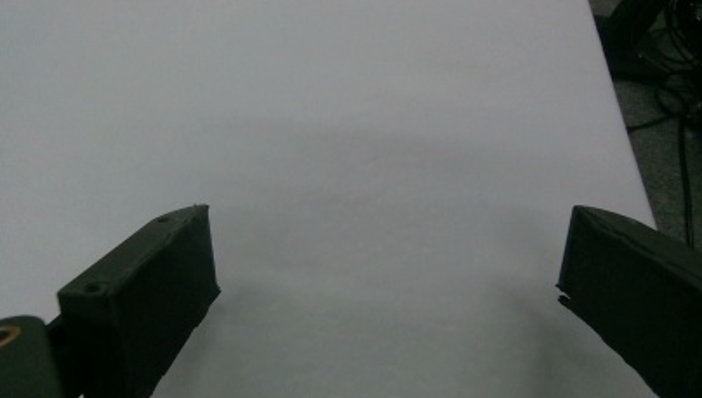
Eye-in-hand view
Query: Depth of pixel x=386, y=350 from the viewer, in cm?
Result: 10.5
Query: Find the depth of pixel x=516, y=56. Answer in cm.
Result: 16.6
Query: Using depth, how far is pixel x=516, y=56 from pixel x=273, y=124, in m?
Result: 0.111
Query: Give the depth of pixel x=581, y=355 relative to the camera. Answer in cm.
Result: 10.6
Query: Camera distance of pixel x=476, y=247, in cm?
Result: 12.1
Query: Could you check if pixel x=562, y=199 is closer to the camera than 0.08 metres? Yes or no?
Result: No
